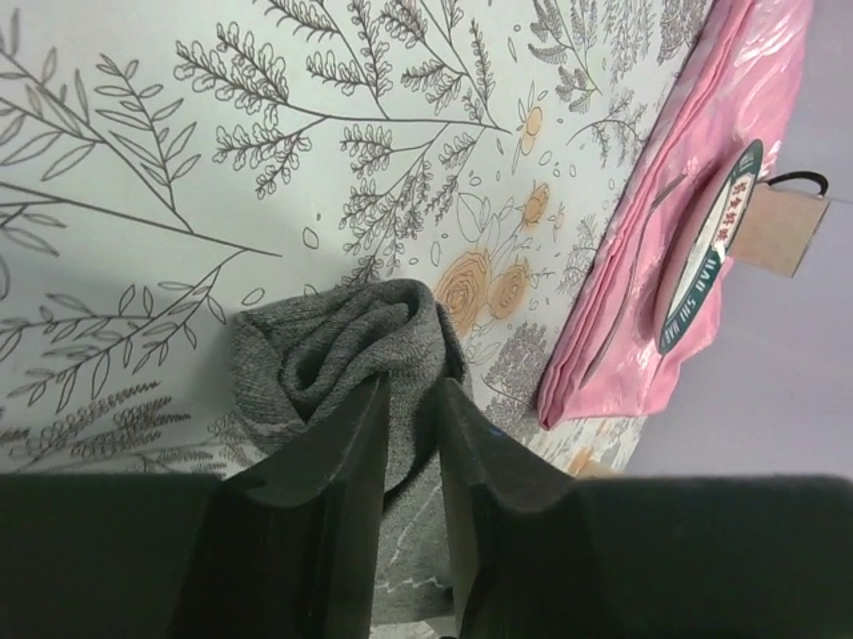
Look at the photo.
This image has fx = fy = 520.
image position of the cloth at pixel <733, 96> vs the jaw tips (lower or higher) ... Higher
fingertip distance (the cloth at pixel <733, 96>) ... 369mm
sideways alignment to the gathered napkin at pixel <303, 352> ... Left 28mm
